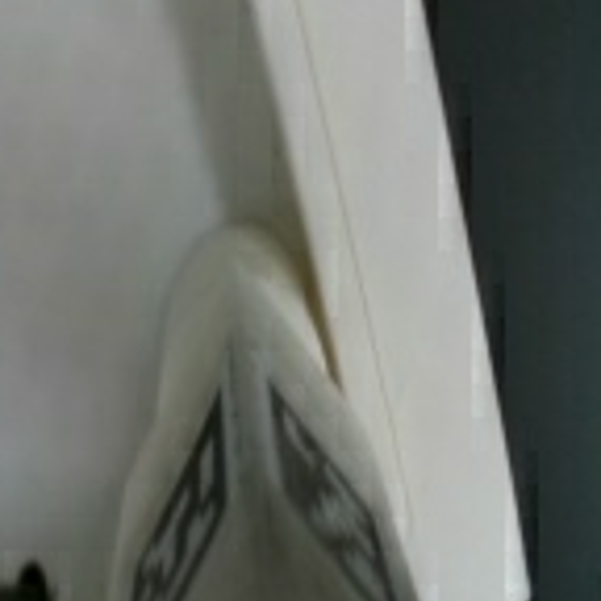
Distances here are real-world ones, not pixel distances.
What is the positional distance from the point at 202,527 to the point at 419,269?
0.061m

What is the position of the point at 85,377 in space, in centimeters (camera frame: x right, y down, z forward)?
(-4.8, 1.0, 14.6)

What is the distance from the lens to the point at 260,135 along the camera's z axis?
0.143m

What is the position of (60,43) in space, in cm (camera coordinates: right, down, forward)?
(-5.0, -3.0, 13.4)

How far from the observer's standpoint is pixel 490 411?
0.133m

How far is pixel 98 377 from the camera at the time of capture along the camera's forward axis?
146 mm

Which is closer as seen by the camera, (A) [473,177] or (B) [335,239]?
(B) [335,239]

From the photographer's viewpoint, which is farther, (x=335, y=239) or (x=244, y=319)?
(x=335, y=239)

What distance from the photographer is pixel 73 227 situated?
0.460ft

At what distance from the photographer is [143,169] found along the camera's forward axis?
141mm

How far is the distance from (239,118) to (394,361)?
4.5cm

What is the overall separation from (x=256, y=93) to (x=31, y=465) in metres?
0.069

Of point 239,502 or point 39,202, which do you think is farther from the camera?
point 39,202

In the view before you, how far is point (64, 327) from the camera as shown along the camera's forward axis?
0.470 ft

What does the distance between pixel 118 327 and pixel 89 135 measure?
0.080 feet

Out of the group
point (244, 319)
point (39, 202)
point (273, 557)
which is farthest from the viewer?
point (39, 202)

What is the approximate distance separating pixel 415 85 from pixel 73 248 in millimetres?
75

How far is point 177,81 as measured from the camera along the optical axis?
13.9cm

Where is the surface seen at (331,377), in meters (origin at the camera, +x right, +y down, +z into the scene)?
(0.006, 0.008, 0.128)

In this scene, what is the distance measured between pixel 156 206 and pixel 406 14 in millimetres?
59

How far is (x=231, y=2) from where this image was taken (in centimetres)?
13.7

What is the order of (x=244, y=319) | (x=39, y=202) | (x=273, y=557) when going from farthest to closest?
(x=39, y=202), (x=244, y=319), (x=273, y=557)

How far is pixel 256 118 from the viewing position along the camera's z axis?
142 mm
